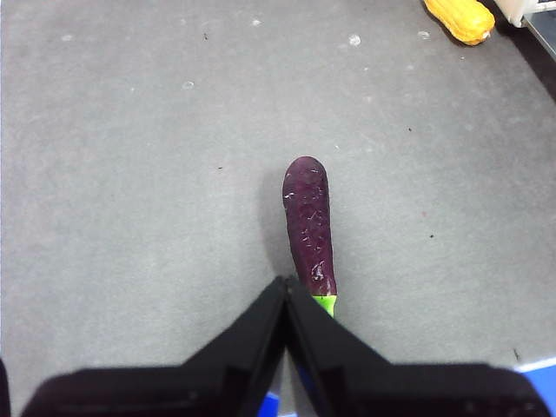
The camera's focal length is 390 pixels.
Input: Does the purple eggplant appear on the right-hand side relative to the gripper?
Output: Yes.
Input: What depth would a depth sensor at the camera report for the purple eggplant in m?
Output: The camera is 0.338 meters from the purple eggplant.
